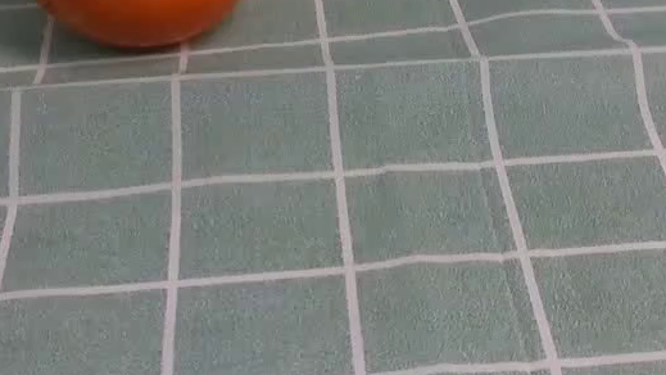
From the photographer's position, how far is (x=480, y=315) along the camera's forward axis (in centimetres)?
30.4

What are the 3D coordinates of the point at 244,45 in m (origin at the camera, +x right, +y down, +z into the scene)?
(-0.031, -0.049, 0.407)

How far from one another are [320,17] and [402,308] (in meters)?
0.148

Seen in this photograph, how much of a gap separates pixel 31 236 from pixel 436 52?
0.149m

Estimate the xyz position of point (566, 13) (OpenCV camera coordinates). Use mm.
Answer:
(82, -61, 412)

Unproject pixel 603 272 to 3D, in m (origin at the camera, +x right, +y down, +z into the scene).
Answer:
(0.073, 0.023, 0.313)

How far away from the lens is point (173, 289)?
31.7 centimetres

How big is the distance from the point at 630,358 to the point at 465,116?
0.102 metres

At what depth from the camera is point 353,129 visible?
14.16 inches

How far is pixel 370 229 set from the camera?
33.0 cm

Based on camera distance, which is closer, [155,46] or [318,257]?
[318,257]

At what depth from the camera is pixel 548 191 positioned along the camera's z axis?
1.107ft

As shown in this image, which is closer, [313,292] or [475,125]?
[313,292]

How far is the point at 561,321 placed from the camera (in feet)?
0.986

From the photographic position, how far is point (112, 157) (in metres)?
0.356

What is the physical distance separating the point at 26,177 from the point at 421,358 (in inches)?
5.43

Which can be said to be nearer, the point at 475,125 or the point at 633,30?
the point at 475,125

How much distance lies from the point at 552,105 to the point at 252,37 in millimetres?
111

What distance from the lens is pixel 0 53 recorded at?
414 millimetres

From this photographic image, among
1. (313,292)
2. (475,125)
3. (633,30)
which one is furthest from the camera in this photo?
(633,30)

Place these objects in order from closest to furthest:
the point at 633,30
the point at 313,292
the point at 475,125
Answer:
the point at 313,292, the point at 475,125, the point at 633,30

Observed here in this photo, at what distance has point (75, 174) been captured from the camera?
0.353m

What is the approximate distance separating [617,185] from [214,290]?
0.394 feet
